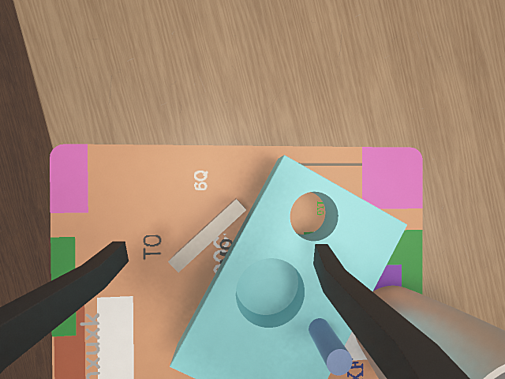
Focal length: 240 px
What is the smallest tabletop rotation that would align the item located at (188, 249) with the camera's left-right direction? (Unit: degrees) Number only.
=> 42
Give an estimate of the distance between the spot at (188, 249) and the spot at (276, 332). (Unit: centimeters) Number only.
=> 8.7
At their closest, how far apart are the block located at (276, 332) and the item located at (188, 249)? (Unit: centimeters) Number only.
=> 0.5
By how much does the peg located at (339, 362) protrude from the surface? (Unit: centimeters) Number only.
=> 3.3
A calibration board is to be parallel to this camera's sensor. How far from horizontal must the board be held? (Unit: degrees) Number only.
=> 5
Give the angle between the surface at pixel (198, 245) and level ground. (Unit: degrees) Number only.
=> 0
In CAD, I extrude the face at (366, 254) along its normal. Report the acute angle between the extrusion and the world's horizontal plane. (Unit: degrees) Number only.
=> 90
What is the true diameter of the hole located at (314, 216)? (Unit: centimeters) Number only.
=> 3.6
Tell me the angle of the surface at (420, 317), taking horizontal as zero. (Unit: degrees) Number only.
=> 85
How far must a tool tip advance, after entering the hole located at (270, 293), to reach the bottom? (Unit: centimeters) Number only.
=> 1.7
